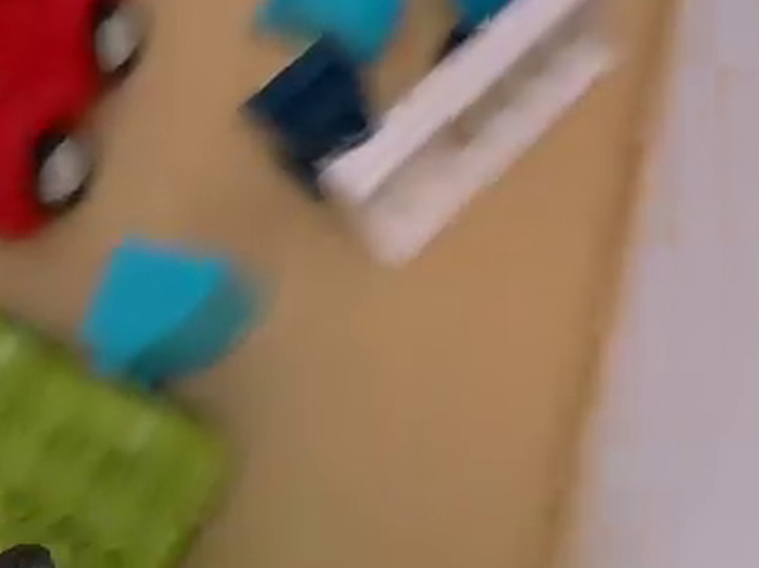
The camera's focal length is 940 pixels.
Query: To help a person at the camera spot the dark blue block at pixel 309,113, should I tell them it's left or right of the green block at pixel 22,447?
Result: right
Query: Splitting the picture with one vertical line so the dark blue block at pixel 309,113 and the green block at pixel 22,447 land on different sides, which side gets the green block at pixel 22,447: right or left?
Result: left
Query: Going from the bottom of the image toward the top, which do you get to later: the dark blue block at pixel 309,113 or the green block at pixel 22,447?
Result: the dark blue block
